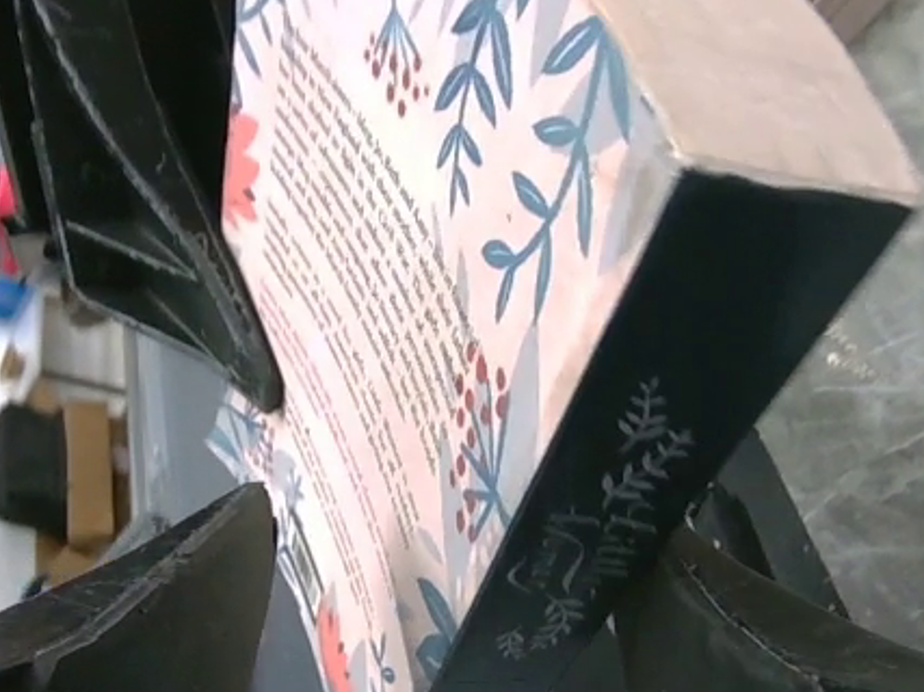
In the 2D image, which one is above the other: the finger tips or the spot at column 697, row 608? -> the finger tips
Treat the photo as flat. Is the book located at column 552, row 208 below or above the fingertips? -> above
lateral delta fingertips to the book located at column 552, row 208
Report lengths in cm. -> right: 1.4
